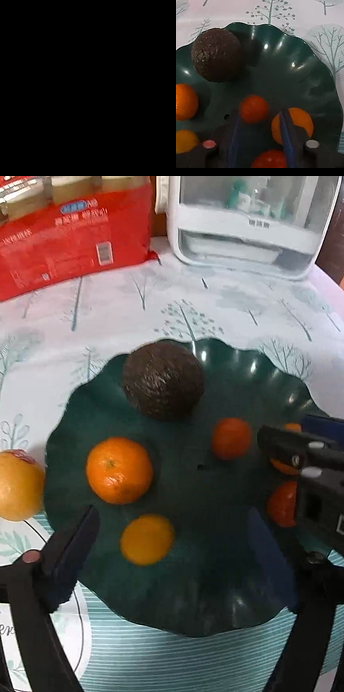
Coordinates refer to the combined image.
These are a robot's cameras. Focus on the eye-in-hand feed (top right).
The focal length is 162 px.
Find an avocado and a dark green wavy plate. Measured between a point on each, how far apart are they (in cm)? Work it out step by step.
Avocado: at (217, 56), depth ~ 16.1 cm
Dark green wavy plate: at (312, 69), depth ~ 17.1 cm
Difference across the image ~ 10.2 cm
Depth difference = 17.1 - 16.1 = 1.0 cm
Straight-line distance = sqrt(difference across the image**2 + depth difference**2) = sqrt(10.2**2 + 1.0**2) = 10.2 cm
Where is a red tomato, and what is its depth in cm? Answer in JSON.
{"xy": [269, 164], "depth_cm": 13.0}
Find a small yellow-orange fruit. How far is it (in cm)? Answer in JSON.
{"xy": [184, 140], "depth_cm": 15.1}
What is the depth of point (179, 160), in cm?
6.7
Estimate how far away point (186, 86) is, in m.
0.179
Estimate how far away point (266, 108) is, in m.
0.155
